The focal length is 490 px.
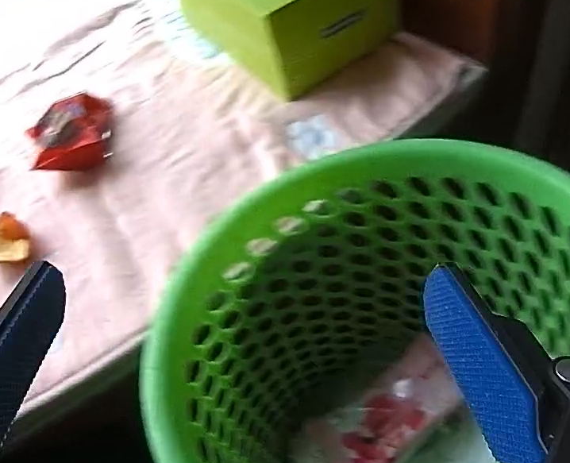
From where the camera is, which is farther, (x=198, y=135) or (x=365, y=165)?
(x=198, y=135)

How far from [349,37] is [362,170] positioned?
145mm

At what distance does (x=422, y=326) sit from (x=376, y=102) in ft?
0.648

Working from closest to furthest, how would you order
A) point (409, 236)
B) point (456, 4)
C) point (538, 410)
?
1. point (538, 410)
2. point (409, 236)
3. point (456, 4)

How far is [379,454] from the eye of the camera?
1.141 feet

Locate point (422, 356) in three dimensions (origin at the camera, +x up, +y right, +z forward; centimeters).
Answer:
(-10.9, 11.7, 40.0)

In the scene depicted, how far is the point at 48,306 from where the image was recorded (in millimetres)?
101

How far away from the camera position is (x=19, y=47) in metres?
0.519

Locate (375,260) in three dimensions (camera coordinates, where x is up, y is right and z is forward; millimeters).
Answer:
(-22, 67, 363)

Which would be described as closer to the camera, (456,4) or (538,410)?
(538,410)

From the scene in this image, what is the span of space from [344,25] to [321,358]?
282mm

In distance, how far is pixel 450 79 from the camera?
38.9 centimetres

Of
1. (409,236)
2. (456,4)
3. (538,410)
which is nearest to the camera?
(538,410)

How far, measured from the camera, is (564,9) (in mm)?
470

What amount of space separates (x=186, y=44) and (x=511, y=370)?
0.472m

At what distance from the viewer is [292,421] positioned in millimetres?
396

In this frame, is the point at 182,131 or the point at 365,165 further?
the point at 182,131

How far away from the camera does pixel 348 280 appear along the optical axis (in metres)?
0.372

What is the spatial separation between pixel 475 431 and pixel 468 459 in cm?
2.6

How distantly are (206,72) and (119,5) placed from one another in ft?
0.729

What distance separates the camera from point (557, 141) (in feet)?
2.447

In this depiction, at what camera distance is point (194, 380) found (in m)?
0.250

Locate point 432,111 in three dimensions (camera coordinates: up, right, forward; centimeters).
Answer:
(9.2, 11.9, 37.2)
